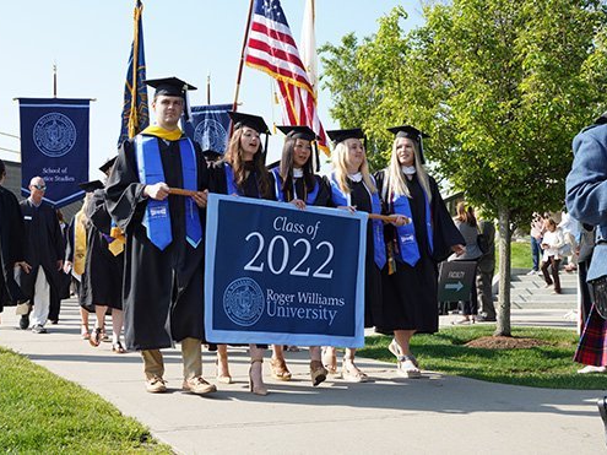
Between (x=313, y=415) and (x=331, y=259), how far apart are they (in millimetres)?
1747

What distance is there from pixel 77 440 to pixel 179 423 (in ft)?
2.64

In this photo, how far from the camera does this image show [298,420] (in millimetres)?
5067

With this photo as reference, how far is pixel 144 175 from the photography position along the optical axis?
20.0 ft

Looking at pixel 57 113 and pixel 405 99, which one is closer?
pixel 405 99

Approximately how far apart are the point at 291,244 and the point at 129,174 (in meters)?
1.32

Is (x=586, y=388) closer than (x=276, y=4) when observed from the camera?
Yes

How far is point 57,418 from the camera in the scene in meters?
4.56

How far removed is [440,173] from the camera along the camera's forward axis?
392 inches

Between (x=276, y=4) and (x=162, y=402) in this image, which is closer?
(x=162, y=402)

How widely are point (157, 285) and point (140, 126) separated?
5390mm

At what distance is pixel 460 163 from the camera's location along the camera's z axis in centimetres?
956

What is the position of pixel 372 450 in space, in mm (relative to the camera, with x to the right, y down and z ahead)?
(345, 1123, 4308)

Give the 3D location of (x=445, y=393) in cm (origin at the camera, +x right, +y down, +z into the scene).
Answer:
(104, 121, 628)

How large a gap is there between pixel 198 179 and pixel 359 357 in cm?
350

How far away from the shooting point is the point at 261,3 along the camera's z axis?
32.1 ft

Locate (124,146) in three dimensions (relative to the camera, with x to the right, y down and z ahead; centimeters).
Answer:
(-130, -59, 618)

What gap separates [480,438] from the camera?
4.64 meters

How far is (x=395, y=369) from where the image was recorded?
25.7ft

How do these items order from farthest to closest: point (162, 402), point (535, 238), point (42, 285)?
1. point (535, 238)
2. point (42, 285)
3. point (162, 402)

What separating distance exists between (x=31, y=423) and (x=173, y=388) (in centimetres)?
202

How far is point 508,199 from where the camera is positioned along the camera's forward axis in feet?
31.5

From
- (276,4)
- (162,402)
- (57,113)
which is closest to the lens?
(162,402)
